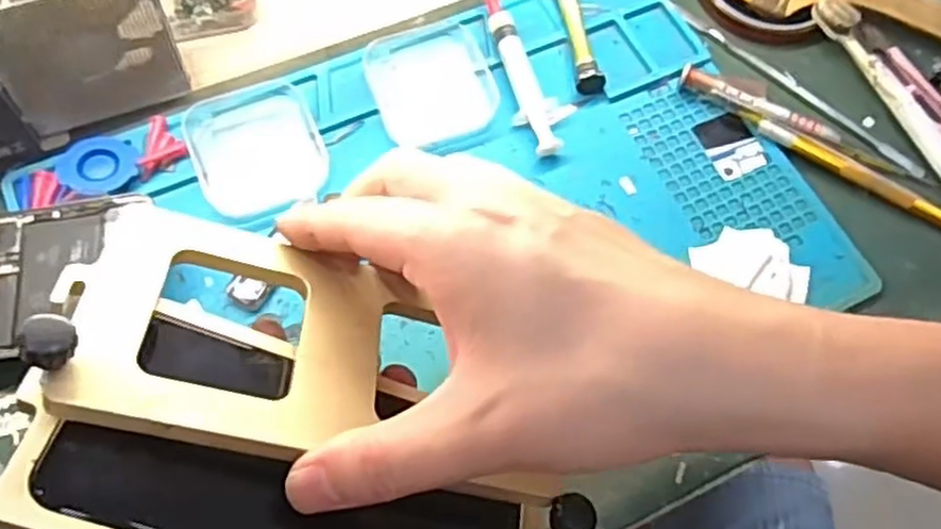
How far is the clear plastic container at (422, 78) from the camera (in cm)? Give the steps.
Edges: (409, 30), (454, 143)
Physical span ≈ 6.7 cm
Apparent span = √((454 - 409)² + (143 - 30)²) = 122 px
Focal length ≈ 770 px
Distance from the camera = focal length × physical span / apparent span = 770 × 6.7 / 122 = 42.3 cm
